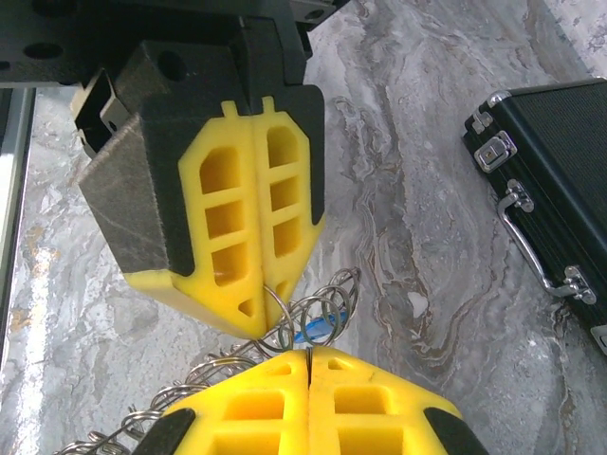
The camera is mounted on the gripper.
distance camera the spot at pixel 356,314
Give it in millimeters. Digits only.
292
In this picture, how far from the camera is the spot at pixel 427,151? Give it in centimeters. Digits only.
39.4
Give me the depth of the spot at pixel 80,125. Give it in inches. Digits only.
4.4
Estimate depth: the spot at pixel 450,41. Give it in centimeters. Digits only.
49.9
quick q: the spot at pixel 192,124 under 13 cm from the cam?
yes
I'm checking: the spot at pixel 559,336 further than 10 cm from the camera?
yes
